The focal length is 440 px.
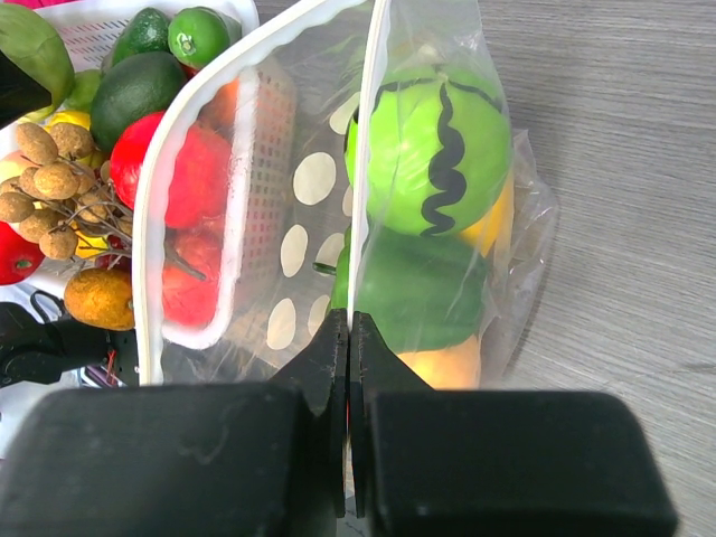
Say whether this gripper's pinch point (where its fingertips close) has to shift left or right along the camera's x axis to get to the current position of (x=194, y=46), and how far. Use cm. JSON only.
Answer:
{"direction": "left", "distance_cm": 8.4}

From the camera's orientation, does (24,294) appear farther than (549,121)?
Yes

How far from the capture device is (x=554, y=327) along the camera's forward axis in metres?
0.308

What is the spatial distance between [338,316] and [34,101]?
38.7 cm

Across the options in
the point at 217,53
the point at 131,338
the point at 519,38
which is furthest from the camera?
the point at 131,338

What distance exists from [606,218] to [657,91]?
83mm

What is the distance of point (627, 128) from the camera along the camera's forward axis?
0.918 ft

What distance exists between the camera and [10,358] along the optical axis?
0.432 metres

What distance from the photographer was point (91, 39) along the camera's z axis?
1.341ft

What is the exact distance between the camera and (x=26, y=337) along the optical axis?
44.6 cm

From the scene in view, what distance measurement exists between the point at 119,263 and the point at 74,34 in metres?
0.244

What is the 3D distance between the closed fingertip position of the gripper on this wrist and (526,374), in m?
0.218

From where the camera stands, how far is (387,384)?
8.3 cm

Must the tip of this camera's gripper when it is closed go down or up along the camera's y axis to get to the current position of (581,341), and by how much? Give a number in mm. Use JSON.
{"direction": "down", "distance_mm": 33}

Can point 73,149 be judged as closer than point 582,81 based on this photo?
No

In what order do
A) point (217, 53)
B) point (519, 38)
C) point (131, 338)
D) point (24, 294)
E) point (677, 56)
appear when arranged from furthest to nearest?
point (24, 294) > point (131, 338) > point (519, 38) > point (677, 56) > point (217, 53)

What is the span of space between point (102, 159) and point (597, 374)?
393mm

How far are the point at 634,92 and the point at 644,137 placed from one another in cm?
3.0

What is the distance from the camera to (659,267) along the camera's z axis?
276 millimetres

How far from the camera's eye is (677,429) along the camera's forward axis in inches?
10.88

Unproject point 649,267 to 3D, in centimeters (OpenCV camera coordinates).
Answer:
(18.6, 0.0, 27.8)

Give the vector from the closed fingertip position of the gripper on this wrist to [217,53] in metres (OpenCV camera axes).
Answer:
(-0.075, -0.135, 0.087)

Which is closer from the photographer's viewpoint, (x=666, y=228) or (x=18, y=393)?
(x=666, y=228)

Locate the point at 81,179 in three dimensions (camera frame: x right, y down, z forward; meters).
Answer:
(-0.183, -0.058, 0.285)

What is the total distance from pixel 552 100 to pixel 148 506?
1.098 feet

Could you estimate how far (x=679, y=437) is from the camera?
0.905ft

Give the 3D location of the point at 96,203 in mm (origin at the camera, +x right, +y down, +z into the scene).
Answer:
(-181, -45, 300)
